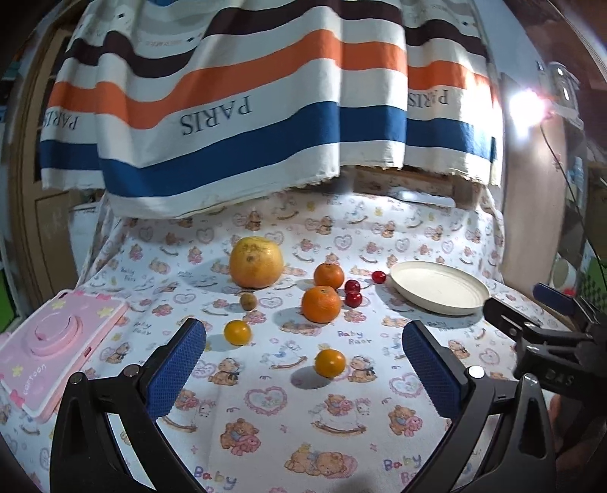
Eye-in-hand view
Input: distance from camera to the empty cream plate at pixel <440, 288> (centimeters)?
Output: about 37.2 cm
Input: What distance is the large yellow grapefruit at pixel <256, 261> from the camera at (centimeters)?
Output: about 33.5 cm
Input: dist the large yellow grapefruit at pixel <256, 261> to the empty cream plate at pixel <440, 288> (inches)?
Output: about 12.9 in
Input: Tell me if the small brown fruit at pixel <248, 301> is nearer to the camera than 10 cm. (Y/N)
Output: N
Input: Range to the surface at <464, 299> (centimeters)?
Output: about 32.8 cm
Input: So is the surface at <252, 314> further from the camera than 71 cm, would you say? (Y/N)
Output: N
